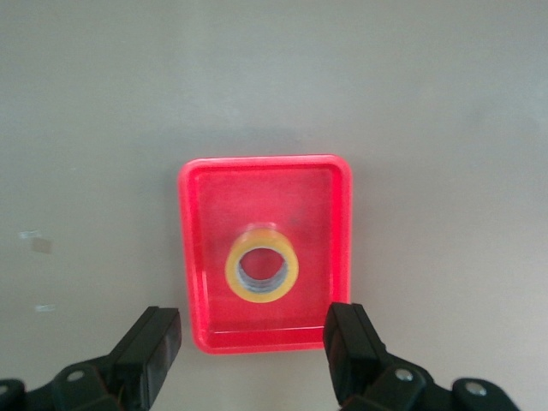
If you need the shorter item, which of the red tray at [294, 197] or the tape should you not choose?
Answer:
the red tray
Which would you need a bigger bag to carry, the tape or the red tray at [294, 197]?
Answer:
the red tray
